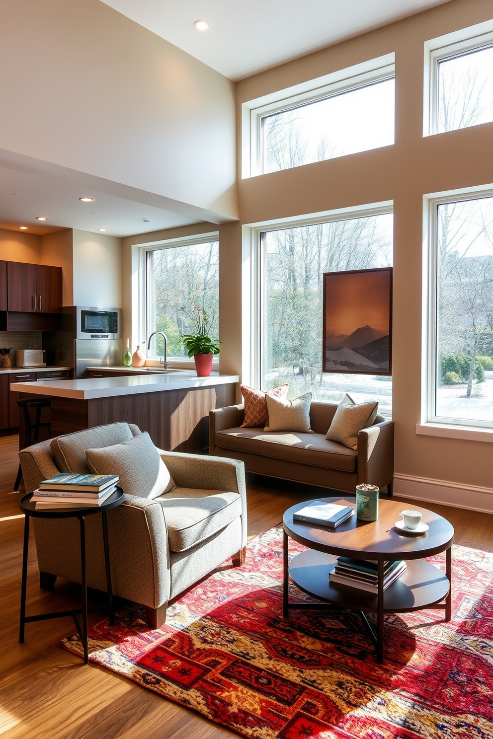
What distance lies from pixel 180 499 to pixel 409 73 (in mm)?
3594

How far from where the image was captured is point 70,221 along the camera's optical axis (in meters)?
6.29

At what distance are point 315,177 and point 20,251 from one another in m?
4.52

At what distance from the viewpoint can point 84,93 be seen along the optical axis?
3.45m

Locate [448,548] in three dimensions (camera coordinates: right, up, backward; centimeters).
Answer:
(83, -74, -207)

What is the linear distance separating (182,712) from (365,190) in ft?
12.4

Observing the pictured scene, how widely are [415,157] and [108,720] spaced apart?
3955mm

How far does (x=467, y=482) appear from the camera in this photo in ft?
12.2

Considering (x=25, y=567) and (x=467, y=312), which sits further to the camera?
(x=467, y=312)

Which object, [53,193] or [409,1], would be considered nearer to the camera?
[409,1]

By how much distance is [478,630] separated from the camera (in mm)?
2162

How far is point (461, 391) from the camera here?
3885 mm

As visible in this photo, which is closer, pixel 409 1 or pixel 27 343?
pixel 409 1

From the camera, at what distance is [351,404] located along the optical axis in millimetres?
3982

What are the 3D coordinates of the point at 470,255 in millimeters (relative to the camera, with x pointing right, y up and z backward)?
(1698, 863, -3816)

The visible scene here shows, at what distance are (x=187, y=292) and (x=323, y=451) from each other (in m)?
3.21

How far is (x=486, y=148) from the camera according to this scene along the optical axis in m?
3.53

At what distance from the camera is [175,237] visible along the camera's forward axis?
6.27 metres

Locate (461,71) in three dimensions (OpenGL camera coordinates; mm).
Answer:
(1635, 2265, -3828)

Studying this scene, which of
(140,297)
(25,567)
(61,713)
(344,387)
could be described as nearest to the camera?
(61,713)

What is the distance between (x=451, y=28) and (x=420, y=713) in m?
4.27

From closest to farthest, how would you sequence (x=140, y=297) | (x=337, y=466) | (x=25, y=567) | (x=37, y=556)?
1. (x=25, y=567)
2. (x=37, y=556)
3. (x=337, y=466)
4. (x=140, y=297)

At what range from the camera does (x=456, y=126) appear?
3822 mm
